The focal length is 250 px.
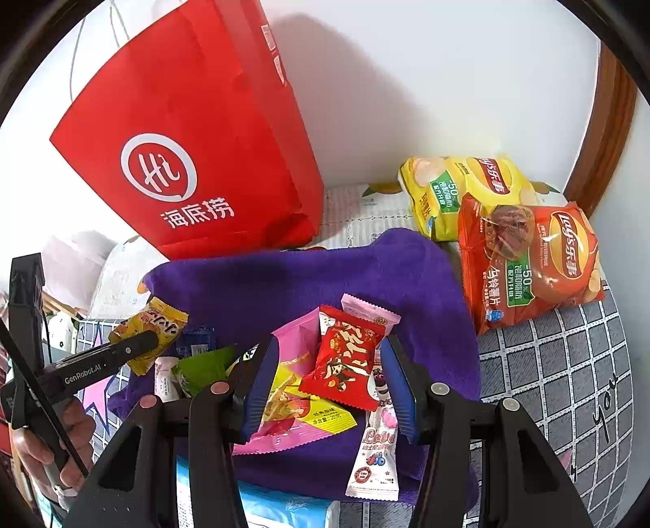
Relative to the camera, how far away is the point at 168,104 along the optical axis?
0.117 m

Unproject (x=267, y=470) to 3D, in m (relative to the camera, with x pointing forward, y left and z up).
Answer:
(0.156, 0.051, -0.158)

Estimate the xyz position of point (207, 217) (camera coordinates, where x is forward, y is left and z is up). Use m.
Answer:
(0.228, 0.124, 0.060)

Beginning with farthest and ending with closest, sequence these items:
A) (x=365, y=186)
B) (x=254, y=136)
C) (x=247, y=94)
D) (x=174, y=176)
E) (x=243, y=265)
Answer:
(x=365, y=186)
(x=243, y=265)
(x=174, y=176)
(x=254, y=136)
(x=247, y=94)

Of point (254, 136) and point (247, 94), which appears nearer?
point (247, 94)

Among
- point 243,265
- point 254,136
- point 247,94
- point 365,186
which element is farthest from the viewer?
point 365,186

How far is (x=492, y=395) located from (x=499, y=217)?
0.151 metres

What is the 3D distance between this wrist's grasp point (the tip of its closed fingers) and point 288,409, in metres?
0.070

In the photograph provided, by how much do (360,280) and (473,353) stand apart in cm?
11.7

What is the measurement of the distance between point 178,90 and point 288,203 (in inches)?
5.51

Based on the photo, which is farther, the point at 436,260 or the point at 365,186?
the point at 365,186

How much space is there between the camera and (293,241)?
268 millimetres

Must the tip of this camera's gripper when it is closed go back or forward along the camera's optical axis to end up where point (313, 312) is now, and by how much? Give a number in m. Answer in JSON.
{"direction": "forward", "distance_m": 0.062}

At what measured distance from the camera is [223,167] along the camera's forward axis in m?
0.175

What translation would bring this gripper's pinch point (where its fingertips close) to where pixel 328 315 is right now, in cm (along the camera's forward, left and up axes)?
(5.8, 0.2, 0.7)

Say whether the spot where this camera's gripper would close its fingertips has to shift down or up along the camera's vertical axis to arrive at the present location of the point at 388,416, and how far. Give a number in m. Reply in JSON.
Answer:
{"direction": "down", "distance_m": 0.063}

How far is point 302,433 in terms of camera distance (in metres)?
0.164

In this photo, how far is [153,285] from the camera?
260mm

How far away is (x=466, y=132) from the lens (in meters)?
0.252

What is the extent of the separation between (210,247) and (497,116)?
0.404 metres

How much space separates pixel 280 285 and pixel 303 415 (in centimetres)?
12.8

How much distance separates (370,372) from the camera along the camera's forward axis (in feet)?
0.528

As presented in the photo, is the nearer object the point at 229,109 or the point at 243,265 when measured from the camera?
the point at 229,109

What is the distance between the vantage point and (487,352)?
0.598ft

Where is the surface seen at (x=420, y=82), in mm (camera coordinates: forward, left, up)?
(205, -101, 218)

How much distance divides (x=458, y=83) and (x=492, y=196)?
0.143m

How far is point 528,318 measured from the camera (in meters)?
0.174
